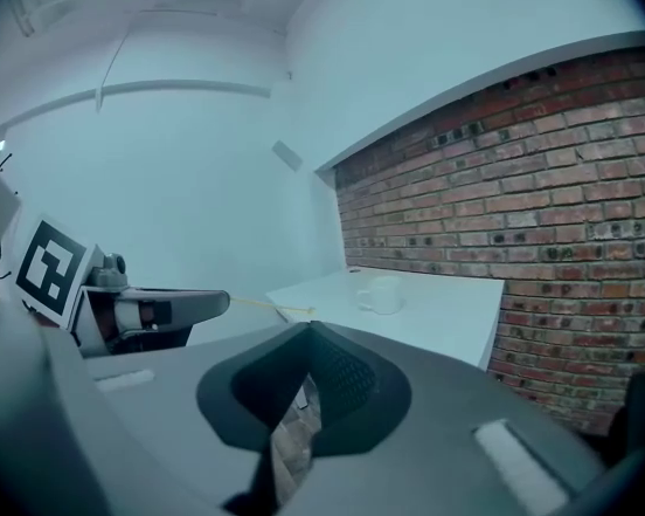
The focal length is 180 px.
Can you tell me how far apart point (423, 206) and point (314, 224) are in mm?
618

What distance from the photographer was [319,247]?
1105 millimetres

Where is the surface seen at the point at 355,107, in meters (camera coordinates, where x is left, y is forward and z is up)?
(-0.169, 0.664, 0.710)

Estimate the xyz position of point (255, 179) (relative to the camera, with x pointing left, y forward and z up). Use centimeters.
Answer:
(41.3, 97.7, 48.0)

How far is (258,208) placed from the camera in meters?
1.00

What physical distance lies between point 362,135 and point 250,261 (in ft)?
2.95

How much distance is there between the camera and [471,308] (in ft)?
1.31

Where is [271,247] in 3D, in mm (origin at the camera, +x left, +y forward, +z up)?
(311, 1053, 62)

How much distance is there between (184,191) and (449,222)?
1.31 meters

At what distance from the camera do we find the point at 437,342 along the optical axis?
32.2 centimetres

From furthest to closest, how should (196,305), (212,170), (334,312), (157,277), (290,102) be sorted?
(290,102), (212,170), (157,277), (334,312), (196,305)

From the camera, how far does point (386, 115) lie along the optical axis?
22.51 inches

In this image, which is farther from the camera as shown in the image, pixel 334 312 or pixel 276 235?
pixel 276 235

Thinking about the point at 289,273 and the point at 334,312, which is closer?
the point at 334,312

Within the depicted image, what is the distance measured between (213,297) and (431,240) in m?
0.81

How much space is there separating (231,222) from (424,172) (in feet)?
3.33

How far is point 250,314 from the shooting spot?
1.00 m

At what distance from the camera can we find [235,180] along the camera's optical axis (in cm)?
91.5

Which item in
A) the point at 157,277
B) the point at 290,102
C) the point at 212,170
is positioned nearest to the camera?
the point at 157,277

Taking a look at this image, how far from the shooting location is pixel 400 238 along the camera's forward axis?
2.731 ft

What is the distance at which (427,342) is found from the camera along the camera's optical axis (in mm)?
333

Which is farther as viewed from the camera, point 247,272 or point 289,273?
point 289,273

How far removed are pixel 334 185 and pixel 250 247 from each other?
0.69 m
